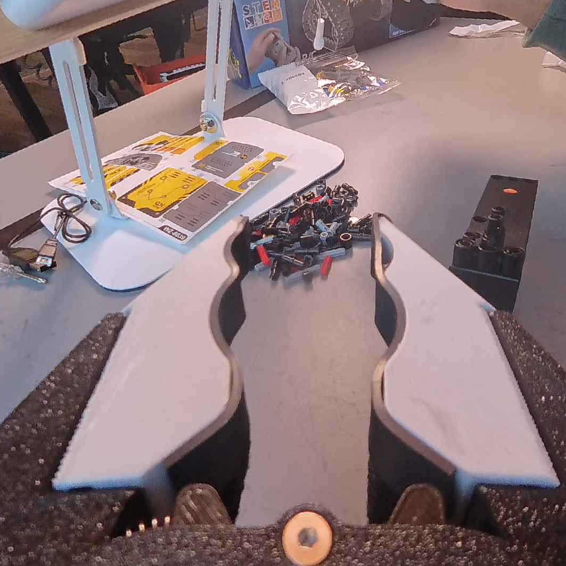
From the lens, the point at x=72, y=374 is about 8.3 cm away.
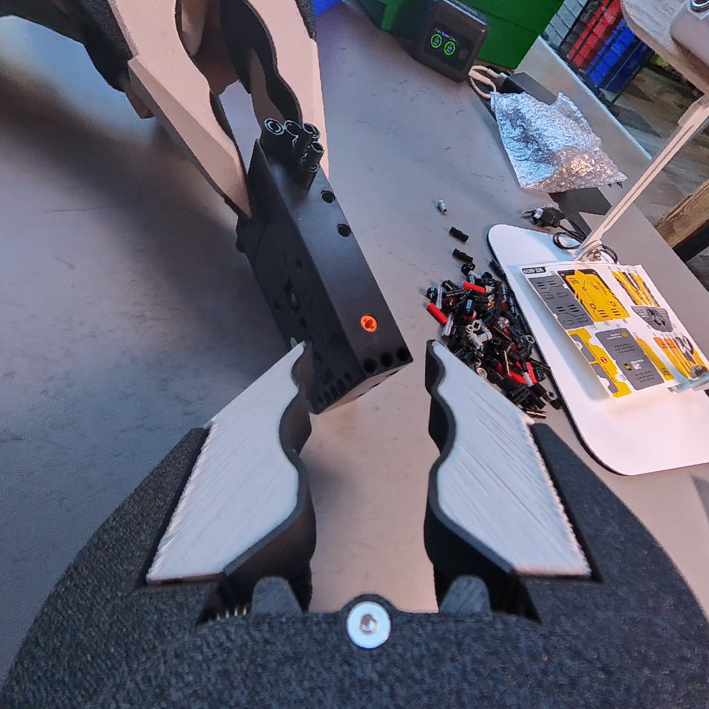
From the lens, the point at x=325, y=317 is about 14.8 cm away.
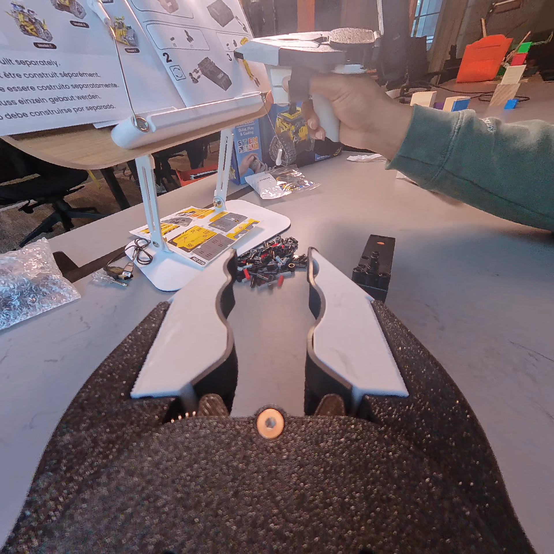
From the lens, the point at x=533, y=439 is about 14.5 cm away.
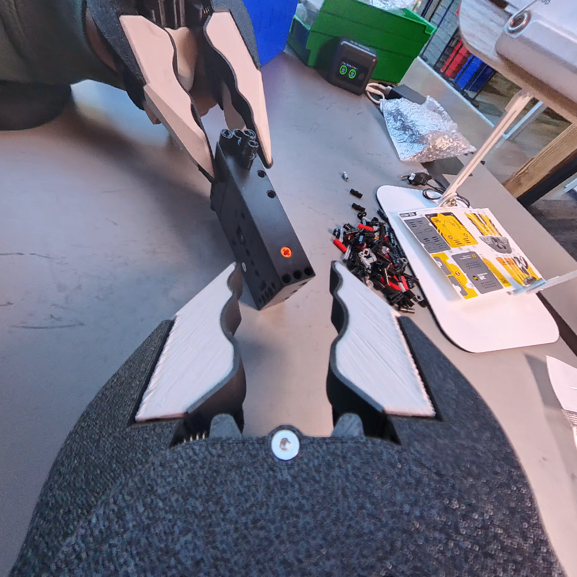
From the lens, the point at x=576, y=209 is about 247.4 cm away.
